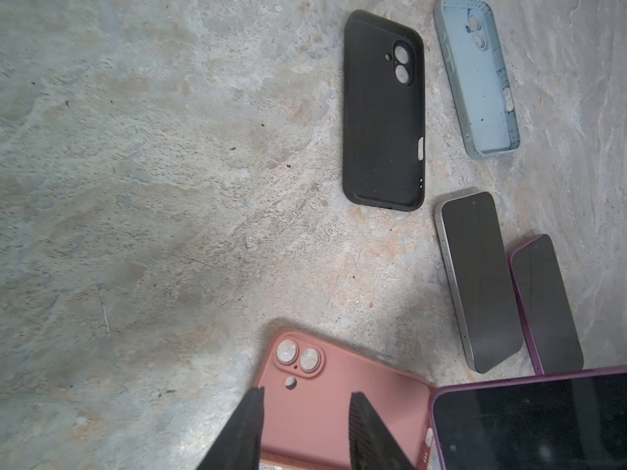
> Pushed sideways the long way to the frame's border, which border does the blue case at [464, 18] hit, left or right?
left
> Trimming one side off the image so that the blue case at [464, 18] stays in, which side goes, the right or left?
left
